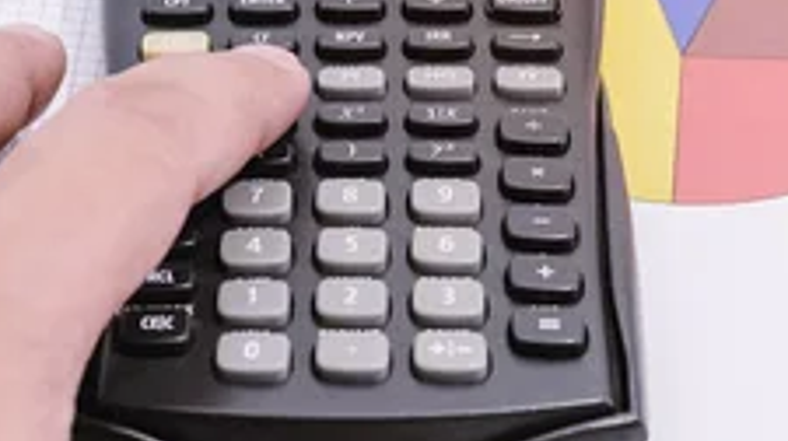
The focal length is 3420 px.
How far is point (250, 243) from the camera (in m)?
0.509
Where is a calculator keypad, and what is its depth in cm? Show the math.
Location: (383, 194)
Endpoints: (152, 365), (565, 22)
Apparent size = √((565 − 152)² + (365 − 22)²) = 537 px
Real size ≈ 8.1 cm
Distance from the camera = focal length × real size / apparent size = 3420 × 8.1 / 537 = 51.6 cm
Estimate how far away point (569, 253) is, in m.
0.508
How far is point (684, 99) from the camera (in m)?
0.559
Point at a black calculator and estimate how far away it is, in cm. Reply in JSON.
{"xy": [390, 159], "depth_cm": 52.3}
